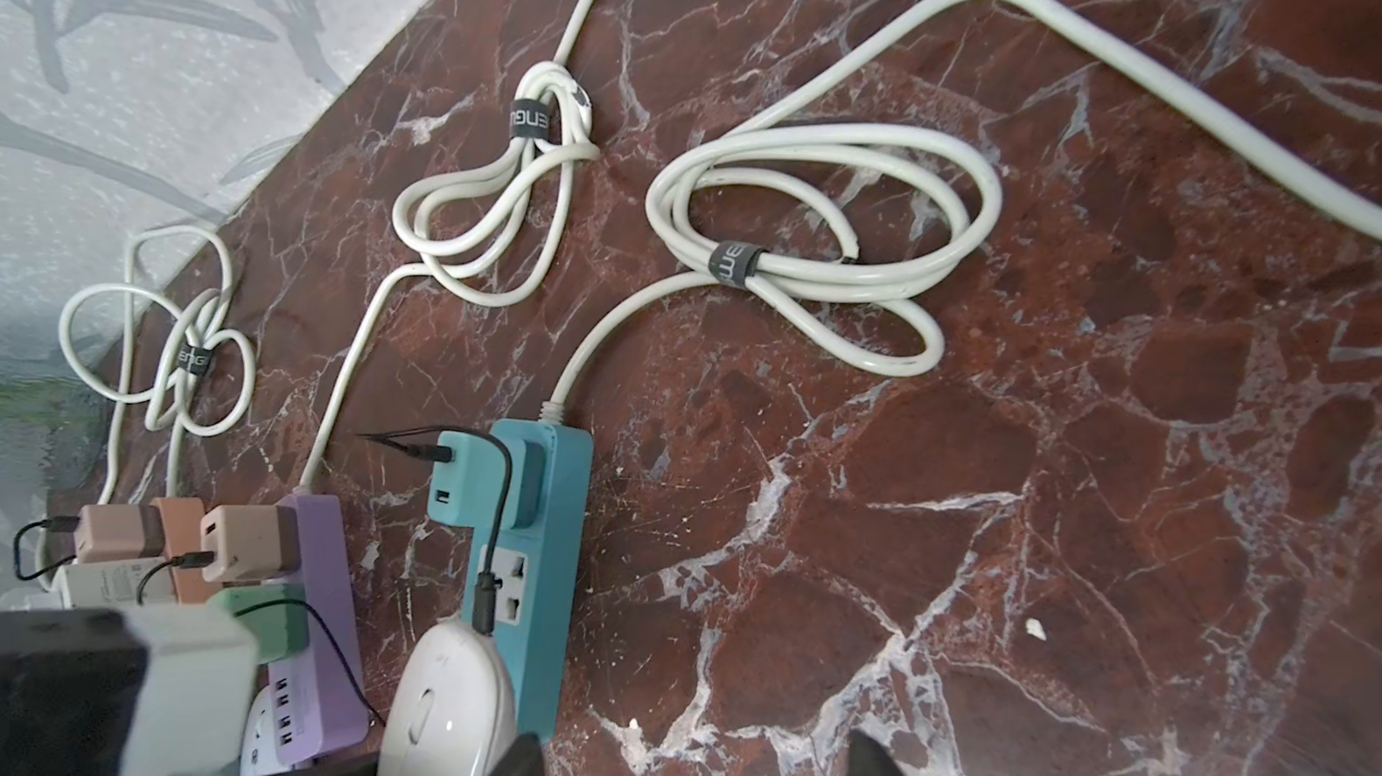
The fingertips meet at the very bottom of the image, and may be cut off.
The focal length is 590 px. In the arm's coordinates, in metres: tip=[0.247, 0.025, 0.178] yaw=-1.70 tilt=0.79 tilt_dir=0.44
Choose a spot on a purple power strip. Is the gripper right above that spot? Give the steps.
Purple power strip: at (321, 716)
Spot straight below the gripper: (894, 625)
Gap right in the image ≈ -0.333 m
Gap up in the image ≈ -0.070 m
Image right, in the arm's axes = (cos(yaw), sin(yaw)) = (cos(-1.70), sin(-1.70)) = (-0.129, -0.992)
Image up, in the arm's axes = (-sin(yaw), cos(yaw)) = (0.992, -0.129)
Move = gap right × image right + gap up × image up = -0.333 × (-0.129, -0.992) + (-0.070) × (0.992, -0.129) = (-0.026, 0.339) m
New position = tip + move = (0.247, 0.025) + (-0.026, 0.339) = (0.221, 0.364) m
Length of the move = √((-0.026)² + 0.339²) = 0.340 m
Lined up (within 0.02 m)? 0.340 ≥ 0.02, so no
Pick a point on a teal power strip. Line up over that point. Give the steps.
Teal power strip: at (537, 552)
Spot straight below the gripper: (894, 625)
Gap right in the image ≈ -0.164 m
Gap up in the image ≈ 0.025 m
Image right, in the arm's axes = (cos(yaw), sin(yaw)) = (cos(-1.70), sin(-1.70)) = (-0.129, -0.992)
Image up, in the arm's axes = (-sin(yaw), cos(yaw)) = (0.992, -0.129)
Move = gap right × image right + gap up × image up = -0.164 × (-0.129, -0.992) + 0.025 × (0.992, -0.129) = (0.046, 0.159) m
New position = tip + move = (0.247, 0.025) + (0.046, 0.159) = (0.293, 0.184) m
Length of the move = √(0.046² + 0.159²) = 0.166 m
Lined up to begin with (within 0.02 m)? 0.166 ≥ 0.02, so no
